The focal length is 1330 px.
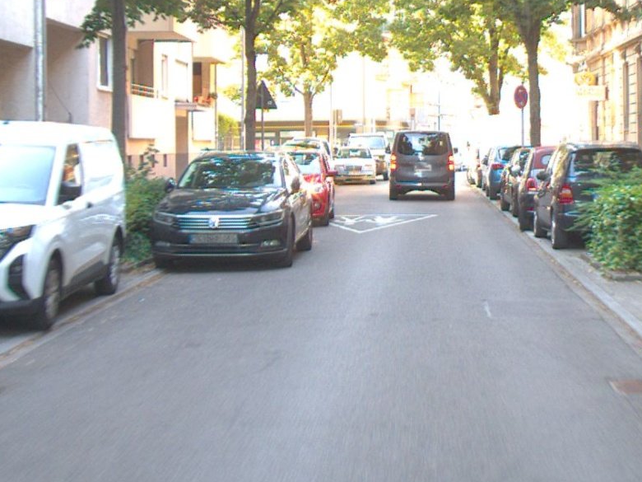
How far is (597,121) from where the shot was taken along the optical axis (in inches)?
2017

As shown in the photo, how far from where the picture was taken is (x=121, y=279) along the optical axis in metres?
15.1

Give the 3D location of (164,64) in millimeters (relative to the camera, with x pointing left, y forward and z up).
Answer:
(5008, 43089, 5406)

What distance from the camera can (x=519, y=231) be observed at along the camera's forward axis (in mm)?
25093

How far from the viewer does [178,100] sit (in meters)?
44.7

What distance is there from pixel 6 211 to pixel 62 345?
1.37 m

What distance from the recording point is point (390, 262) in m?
18.5

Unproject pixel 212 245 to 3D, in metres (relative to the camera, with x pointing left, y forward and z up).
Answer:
(1.35, 17.06, -0.04)

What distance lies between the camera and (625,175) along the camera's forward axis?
17931 mm

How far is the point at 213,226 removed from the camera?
56.1ft

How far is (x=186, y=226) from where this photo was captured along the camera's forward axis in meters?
17.2

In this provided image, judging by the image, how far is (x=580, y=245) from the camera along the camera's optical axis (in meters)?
21.2

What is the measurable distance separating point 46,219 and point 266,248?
541cm

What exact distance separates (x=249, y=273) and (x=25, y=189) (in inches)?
170

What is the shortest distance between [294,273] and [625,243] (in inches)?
169

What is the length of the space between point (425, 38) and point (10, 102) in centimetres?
2655

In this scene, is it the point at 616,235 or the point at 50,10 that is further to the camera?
the point at 50,10

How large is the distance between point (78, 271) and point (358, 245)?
9.11m

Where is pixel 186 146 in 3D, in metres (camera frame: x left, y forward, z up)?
(4.68, 47.09, 3.17)
